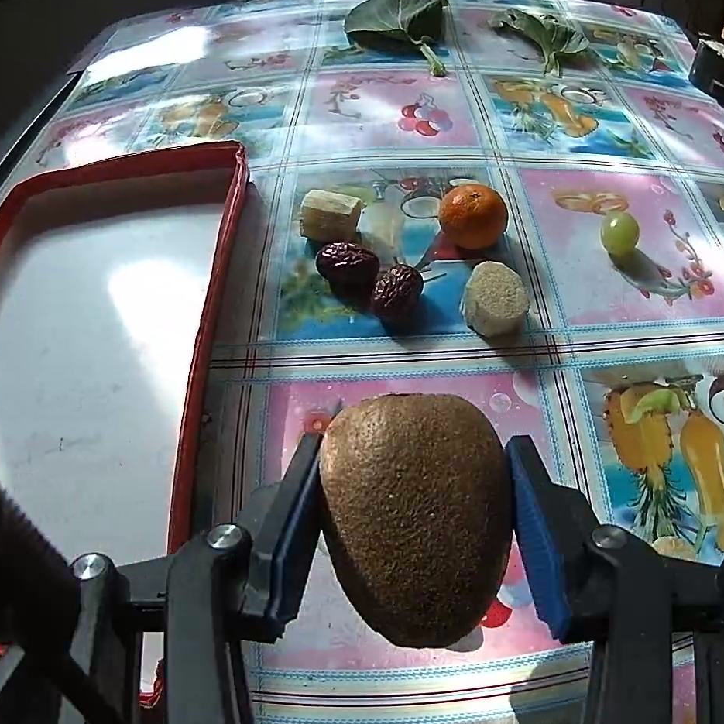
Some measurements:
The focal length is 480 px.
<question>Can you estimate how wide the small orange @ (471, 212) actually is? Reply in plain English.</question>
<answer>Looks like 3.6 cm.</answer>
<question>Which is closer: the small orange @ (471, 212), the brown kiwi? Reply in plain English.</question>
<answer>The brown kiwi, it seems.</answer>
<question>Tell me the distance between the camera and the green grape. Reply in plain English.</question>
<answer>It's about 25.0 cm away.</answer>
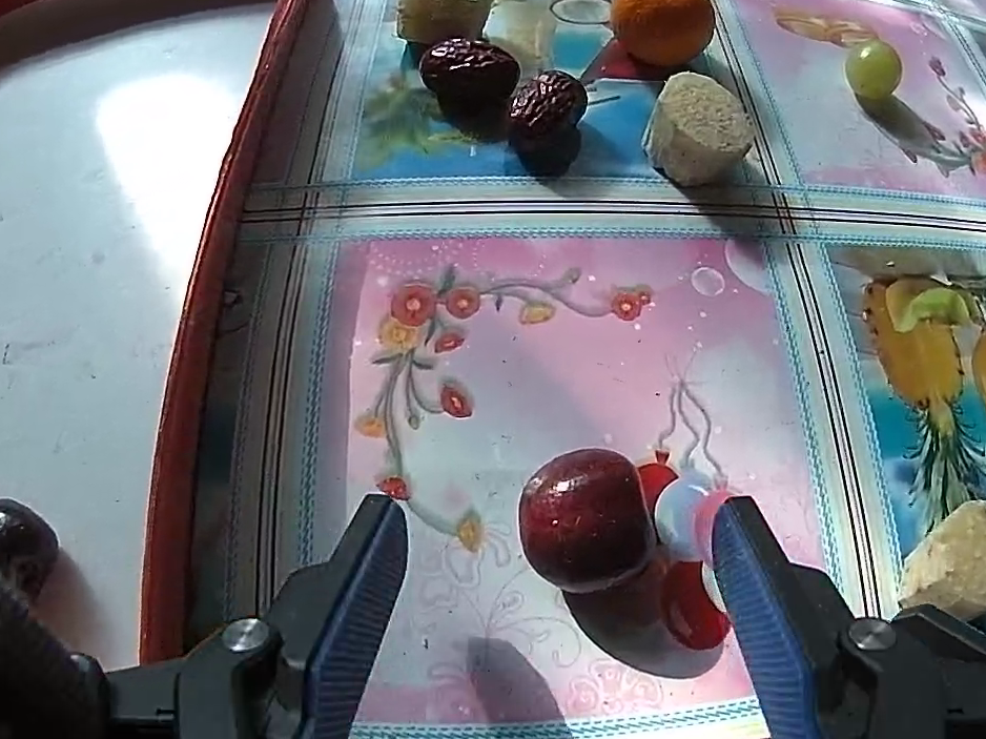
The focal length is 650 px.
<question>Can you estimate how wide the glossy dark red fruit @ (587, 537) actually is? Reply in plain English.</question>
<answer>Looks like 2.6 cm.</answer>
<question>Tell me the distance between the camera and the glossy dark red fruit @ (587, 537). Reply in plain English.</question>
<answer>It's about 12.1 cm away.</answer>
